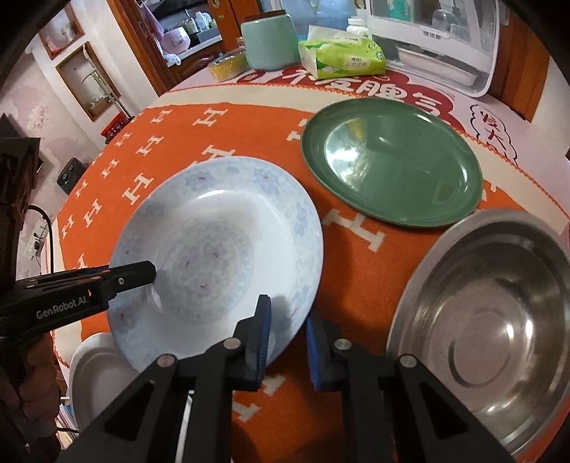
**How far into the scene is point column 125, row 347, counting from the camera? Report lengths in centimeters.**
11.6

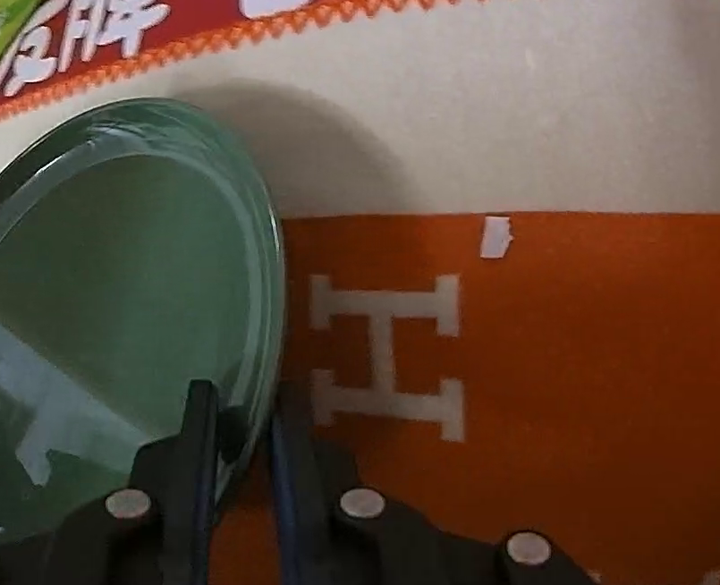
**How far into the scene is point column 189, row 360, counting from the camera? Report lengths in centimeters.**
13.8

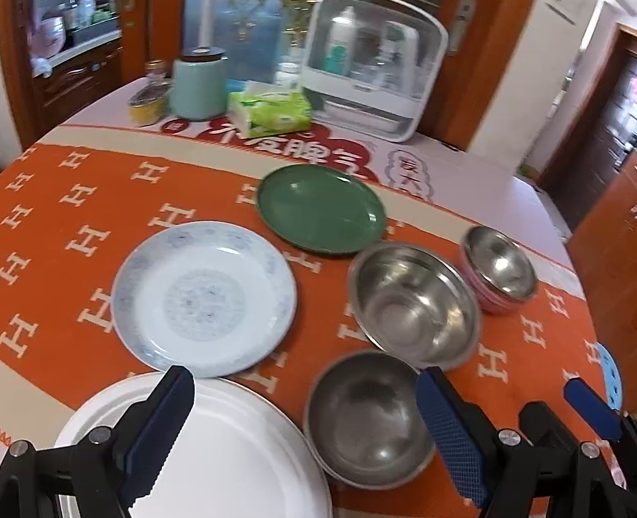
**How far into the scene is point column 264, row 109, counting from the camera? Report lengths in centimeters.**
50.0

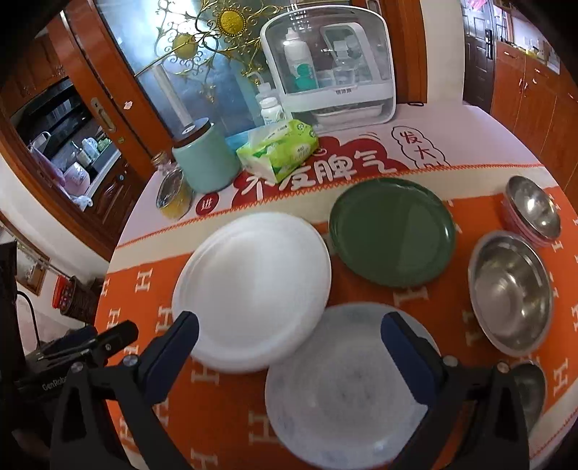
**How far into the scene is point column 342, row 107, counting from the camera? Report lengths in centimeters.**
38.0

